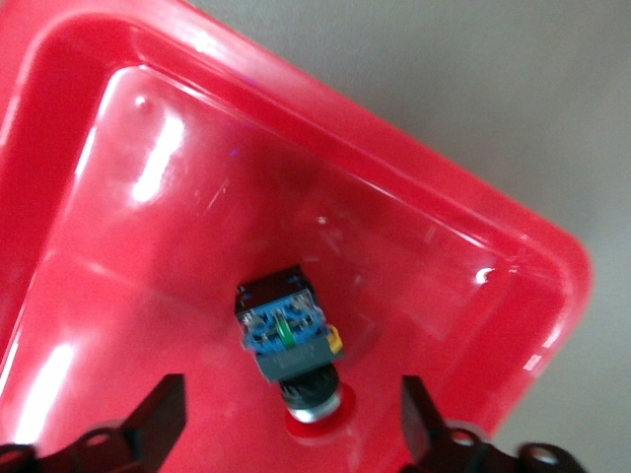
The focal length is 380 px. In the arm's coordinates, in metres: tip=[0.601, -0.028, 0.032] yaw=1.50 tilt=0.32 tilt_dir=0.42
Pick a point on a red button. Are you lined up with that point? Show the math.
Red button: at (290, 341)
Where the gripper would land: (293, 378)
Error right in the picture ~ 0.000 m
Error up in the picture ~ 0.019 m
Picture right, in the arm's axes = (cos(yaw), sin(yaw)) = (cos(1.50), sin(1.50)) = (0.071, 0.997)
Picture up, in the arm's axes = (-sin(yaw), cos(yaw)) = (-0.997, 0.071)
Move = error right * picture right + error up * picture up = 0.000 * (0.071, 0.997) + 0.019 * (-0.997, 0.071) = (-0.019, 0.001) m
Target = tip + move = (0.601, -0.028) + (-0.019, 0.001) = (0.582, -0.027) m
Length of the move = sqrt((-0.019)**2 + 0.001**2) = 0.019 m
Lined up (within 0.02 m)? 0.019 < 0.02, so yes
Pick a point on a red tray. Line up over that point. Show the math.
Red tray: at (89, 256)
Where the gripper would land: (293, 378)
Error right in the picture ~ -0.084 m
Error up in the picture ~ 0.053 m
Picture right, in the arm's axes = (cos(yaw), sin(yaw)) = (cos(1.50), sin(1.50)) = (0.071, 0.997)
Picture up, in the arm's axes = (-sin(yaw), cos(yaw)) = (-0.997, 0.071)
Move = error right * picture right + error up * picture up = -0.084 * (0.071, 0.997) + 0.053 * (-0.997, 0.071) = (-0.059, -0.080) m
Target = tip + move = (0.601, -0.028) + (-0.059, -0.080) = (0.542, -0.108) m
Length of the move = sqrt((-0.059)**2 + (-0.080)**2) = 0.099 m
Lined up already (within 0.02 m)? 0.099 >= 0.02, so no
